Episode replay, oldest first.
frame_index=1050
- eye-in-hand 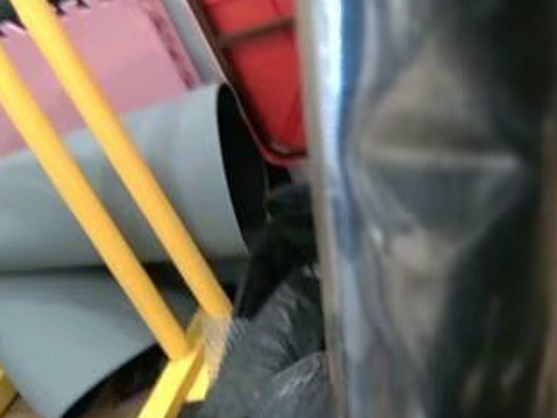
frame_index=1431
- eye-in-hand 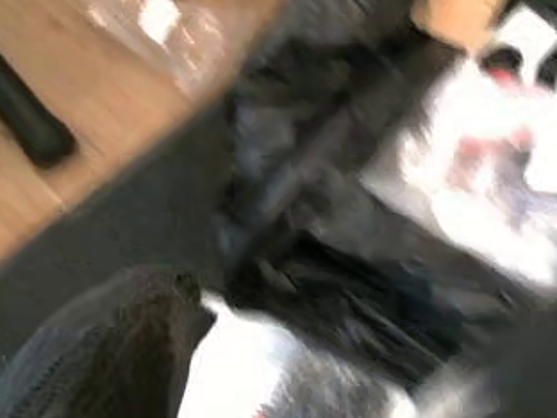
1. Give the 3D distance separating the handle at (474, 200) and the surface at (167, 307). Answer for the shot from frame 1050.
1.074 m.
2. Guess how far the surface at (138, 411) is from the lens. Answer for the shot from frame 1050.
1.159 m.
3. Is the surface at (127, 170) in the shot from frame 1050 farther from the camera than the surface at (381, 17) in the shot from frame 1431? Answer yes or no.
Yes.
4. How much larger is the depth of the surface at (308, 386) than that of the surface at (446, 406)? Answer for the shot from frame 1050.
0.029 m.
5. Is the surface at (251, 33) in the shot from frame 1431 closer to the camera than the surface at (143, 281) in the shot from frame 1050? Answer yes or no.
Yes.
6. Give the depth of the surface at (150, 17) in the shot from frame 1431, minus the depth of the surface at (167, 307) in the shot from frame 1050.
-0.226 m.
